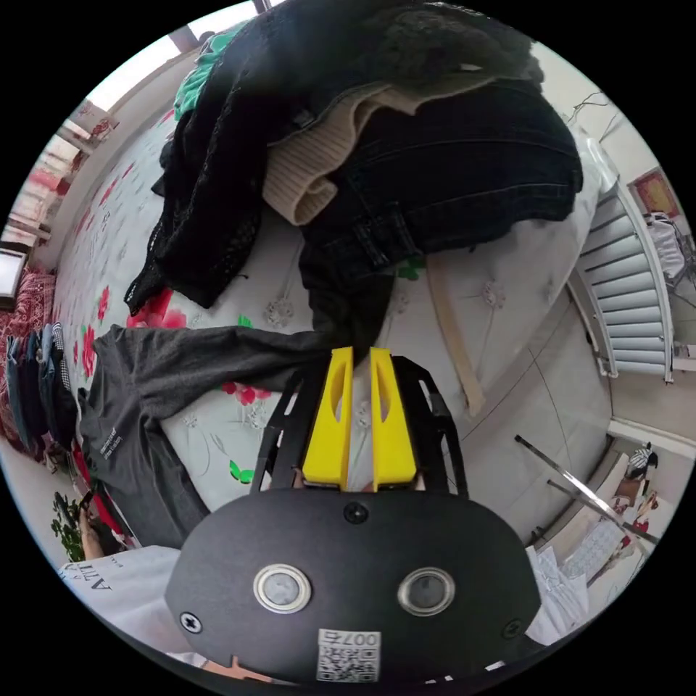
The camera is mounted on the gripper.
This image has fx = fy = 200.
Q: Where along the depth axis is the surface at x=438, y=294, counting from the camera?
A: 7.3 in
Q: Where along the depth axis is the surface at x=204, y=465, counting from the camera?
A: 7.8 in
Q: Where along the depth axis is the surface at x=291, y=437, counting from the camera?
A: 2.8 in
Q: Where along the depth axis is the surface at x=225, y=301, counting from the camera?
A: 7.7 in
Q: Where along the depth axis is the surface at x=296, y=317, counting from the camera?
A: 7.5 in
